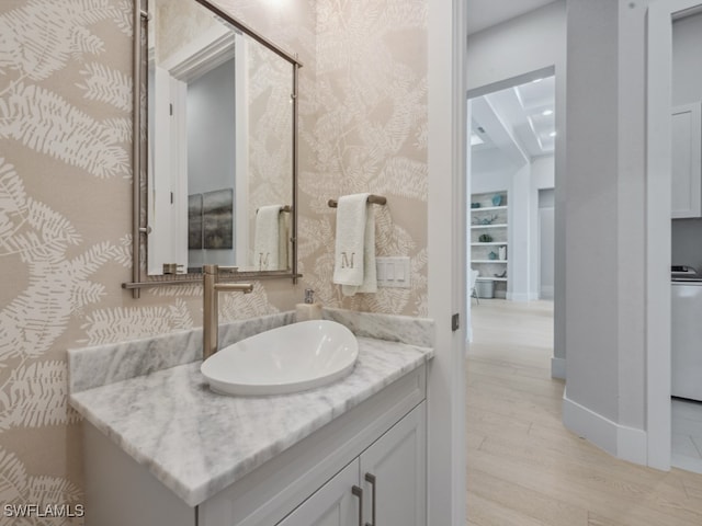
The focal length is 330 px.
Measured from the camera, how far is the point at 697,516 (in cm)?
134

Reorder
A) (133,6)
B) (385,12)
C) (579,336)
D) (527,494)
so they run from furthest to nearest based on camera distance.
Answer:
(579,336) → (527,494) → (385,12) → (133,6)

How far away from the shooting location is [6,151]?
2.24ft

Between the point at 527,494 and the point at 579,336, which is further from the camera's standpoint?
the point at 579,336

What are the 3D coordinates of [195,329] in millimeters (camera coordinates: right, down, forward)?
(-475, 203, 1009)

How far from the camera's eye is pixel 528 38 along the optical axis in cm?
290

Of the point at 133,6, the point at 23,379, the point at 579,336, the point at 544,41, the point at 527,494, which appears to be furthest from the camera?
the point at 544,41

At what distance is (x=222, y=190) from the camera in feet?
3.74

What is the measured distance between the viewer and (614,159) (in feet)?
5.76

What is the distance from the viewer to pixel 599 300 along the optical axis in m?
1.84

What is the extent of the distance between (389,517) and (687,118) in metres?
3.31

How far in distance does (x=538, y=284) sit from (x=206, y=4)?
835 cm

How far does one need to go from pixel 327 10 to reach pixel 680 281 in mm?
2846

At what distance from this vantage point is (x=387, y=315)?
4.03 feet

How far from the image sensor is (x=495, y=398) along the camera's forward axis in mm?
2449

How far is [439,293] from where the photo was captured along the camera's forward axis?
112 cm

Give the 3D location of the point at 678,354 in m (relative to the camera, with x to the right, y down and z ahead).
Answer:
(2.33, 0.65, 2.35)

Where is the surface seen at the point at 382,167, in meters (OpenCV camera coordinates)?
(0.12, -0.37, 1.26)

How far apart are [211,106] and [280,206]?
41 centimetres

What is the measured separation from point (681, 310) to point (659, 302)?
1.08 metres

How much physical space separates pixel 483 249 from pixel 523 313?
2691 mm

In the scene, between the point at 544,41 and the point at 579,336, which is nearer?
the point at 579,336

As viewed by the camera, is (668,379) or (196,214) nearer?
(196,214)
